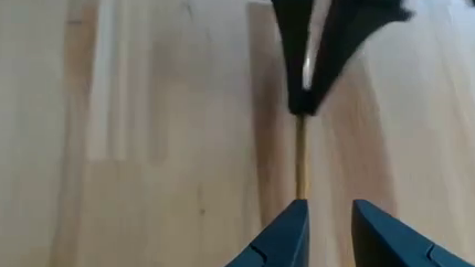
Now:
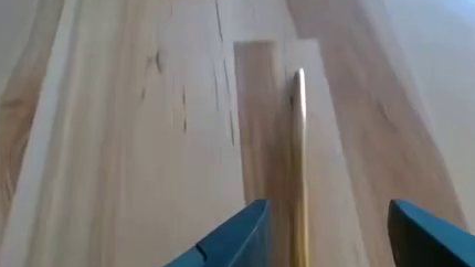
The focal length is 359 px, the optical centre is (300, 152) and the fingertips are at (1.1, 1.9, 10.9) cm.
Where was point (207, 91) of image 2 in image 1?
[227, 37]
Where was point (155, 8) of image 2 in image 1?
out of view
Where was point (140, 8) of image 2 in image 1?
out of view
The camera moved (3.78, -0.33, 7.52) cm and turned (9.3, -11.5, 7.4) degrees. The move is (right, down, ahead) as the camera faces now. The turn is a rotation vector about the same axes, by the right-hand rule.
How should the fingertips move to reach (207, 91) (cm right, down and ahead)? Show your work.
In image 1: (227, 37)
Lens distortion: small
Corrected for the turn = (227, 37) rotated by (-9.3, 11.5, -7.4) degrees = (292, 106)
Parallax in x = 292 − 207 = 85 px
Pixels from centre = 292 − 300 = -8 px
Depth = (focal length × move right − pixels from centre × move ahead) ÷ parallax = (359 × 3.78 − (-8) × 7.52) ÷ 85 = (1357.02 − (-60.16)) ÷ 85 = 1417.18 ÷ 85 = 16.7 cm
Right of the camera = (x − centre x) × depth ÷ focal length = (207 − 300) × 16.7 ÷ 359 = -4.3 cm
Down from the camera = (y − centre y) × depth ÷ focal length = (91 − 152) × 16.7 ÷ 359 = -2.8 cm
Offset = (right, down, depth) − fingertips = (-4.3, -2.8, 16.7) − (1.1, 1.9, 10.9) = (-5.4, -4.7, 5.8) cm
Is that point where the fingertips would close? no
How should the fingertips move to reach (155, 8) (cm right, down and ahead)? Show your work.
In image 1: out of view, so can't triangulate
Depth ≈ 19.4 cm
Right of the camera = (x − centre x) × depth ÷ focal length = (155 − 300) × 19.4 ÷ 359 = -7.8 cm
Down from the camera = (y − centre y) × depth ÷ focal length = (8 − 152) × 19.4 ÷ 359 = -7.8 cm
Offset = (right, down, depth) − fingertips = (-7.8, -7.8, 19.4) − (1.1, 1.9, 10.9) = (-8.9, -9.7, 8.5) cm
Is that point where the fingertips would close? no
